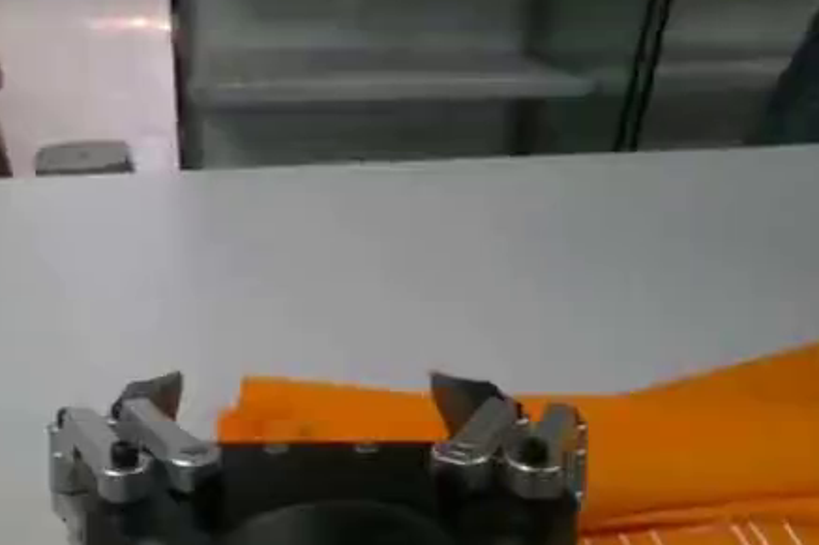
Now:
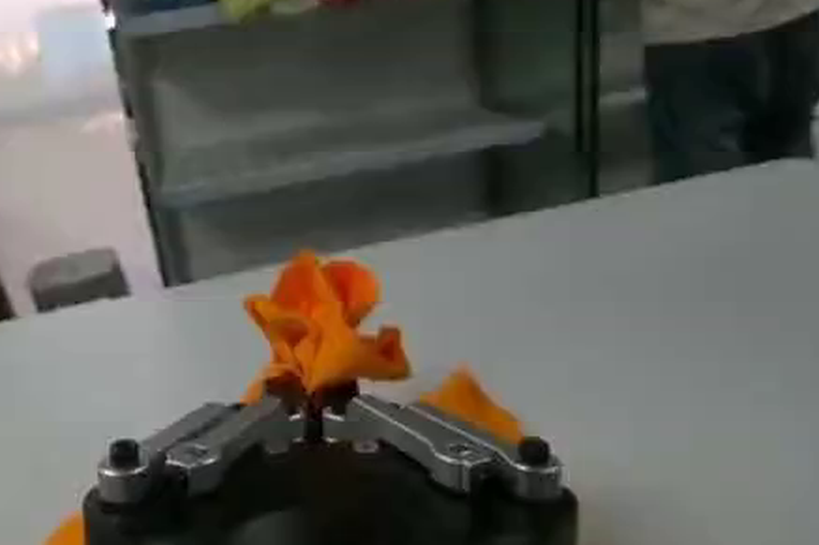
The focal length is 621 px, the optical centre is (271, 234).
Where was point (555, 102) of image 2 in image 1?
[608, 61]
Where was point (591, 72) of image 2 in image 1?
[655, 37]
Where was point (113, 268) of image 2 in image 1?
[124, 160]
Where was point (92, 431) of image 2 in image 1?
[147, 290]
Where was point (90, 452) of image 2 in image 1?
[148, 308]
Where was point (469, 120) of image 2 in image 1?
[514, 67]
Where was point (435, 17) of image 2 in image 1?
out of view
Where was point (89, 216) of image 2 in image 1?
[103, 105]
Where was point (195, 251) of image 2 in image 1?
[209, 158]
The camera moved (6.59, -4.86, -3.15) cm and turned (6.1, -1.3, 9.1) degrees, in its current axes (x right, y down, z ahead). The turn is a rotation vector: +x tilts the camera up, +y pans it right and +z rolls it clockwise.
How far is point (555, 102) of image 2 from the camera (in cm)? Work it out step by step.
Match in image 1: (608, 61)
Lens distortion: small
With the camera's turn undone = (608, 61) rotated by (-6.1, 1.3, -9.1) degrees = (591, 78)
Disparity in x = 591 - 555 = 36 px
Pixels from centre = 591 - 271 = 320 px
Depth = (focal length * move right - pixels from centre * move ahead) / disparity = (621 * 6.59 - 320 * (-3.15)) / 36 = (4092.39 - (-1008)) / 36 = 5100.39 / 36 = 141.7 cm
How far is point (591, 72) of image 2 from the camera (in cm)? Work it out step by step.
Match in image 1: (655, 37)
Lens distortion: small
With the camera's turn undone = (655, 37) rotated by (-6.1, 1.3, -9.1) degrees = (631, 48)
Disparity in x = 631 - 591 = 40 px
Pixels from centre = 631 - 271 = 360 px
Depth = (focal length * move right - pixels from centre * move ahead) / disparity = (621 * 6.59 - 360 * (-3.15)) / 40 = (4092.39 - (-1134)) / 40 = 5226.39 / 40 = 130.7 cm
